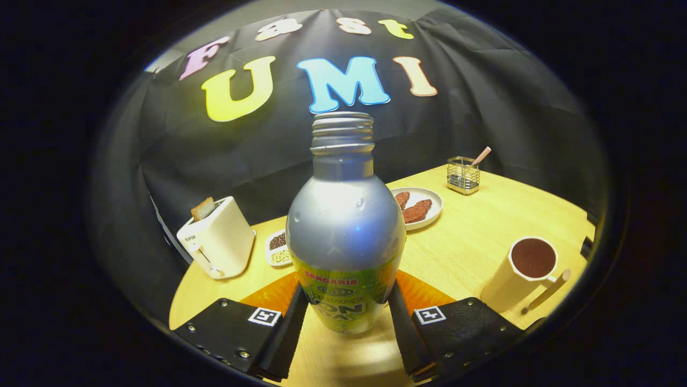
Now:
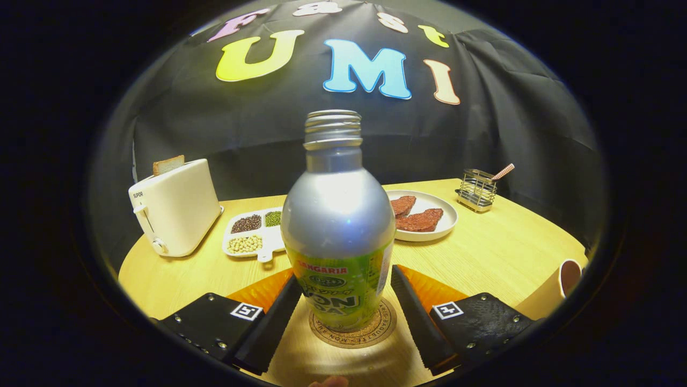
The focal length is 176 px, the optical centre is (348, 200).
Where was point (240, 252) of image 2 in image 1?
[282, 262]
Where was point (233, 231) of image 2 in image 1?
[271, 248]
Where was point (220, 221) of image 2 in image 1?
[257, 242]
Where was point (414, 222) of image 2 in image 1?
[406, 215]
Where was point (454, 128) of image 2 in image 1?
[438, 117]
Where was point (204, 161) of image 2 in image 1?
[231, 198]
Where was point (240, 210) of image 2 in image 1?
[271, 230]
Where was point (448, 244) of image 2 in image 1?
[436, 228]
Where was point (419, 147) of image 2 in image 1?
[409, 143]
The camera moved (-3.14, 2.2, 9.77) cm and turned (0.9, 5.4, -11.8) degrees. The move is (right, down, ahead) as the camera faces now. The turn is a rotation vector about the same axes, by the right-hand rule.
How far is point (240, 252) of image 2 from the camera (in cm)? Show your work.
Same point in image 1: (282, 262)
Lens distortion: too large to triangulate
Estimated depth ≈ 21.8 cm
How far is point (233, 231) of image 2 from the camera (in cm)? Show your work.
Same point in image 1: (271, 248)
Lens distortion: too large to triangulate
Estimated depth ≈ 26.9 cm
